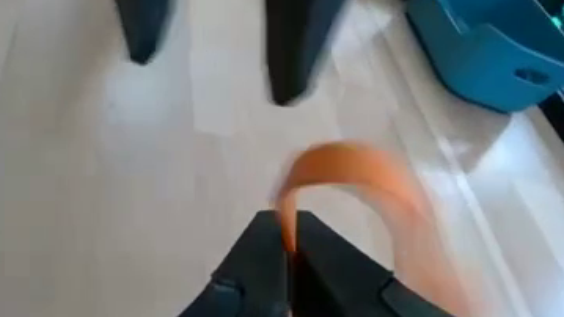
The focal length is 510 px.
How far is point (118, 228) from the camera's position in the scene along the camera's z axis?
0.205 meters

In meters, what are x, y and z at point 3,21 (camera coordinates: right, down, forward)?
(-0.137, -0.068, 0.241)

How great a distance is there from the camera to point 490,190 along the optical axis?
34.9 cm

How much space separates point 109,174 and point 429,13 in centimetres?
32.4

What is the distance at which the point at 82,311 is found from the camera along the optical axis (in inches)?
6.97

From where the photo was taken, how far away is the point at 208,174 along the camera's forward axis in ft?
0.805

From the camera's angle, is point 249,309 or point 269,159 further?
point 269,159

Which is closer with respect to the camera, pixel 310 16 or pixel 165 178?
pixel 310 16

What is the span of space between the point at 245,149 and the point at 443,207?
0.127m

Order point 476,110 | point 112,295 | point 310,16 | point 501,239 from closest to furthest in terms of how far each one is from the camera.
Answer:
point 310,16 → point 112,295 → point 501,239 → point 476,110

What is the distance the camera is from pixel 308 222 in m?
0.100

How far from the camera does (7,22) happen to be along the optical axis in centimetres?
24.1

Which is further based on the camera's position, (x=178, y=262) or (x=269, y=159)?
(x=269, y=159)

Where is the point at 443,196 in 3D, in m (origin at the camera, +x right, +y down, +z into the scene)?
(0.097, 0.023, 0.321)

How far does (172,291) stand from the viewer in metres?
0.200

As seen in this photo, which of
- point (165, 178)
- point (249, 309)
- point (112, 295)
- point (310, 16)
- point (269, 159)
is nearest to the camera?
point (249, 309)

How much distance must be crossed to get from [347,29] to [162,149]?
222mm

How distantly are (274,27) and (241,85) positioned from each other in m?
0.151

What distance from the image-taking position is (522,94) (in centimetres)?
41.0

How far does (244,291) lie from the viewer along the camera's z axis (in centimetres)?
7.1

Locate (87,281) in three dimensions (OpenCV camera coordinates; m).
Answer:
(-0.072, 0.046, 0.184)

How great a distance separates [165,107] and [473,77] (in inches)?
9.80

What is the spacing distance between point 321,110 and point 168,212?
13.3 cm
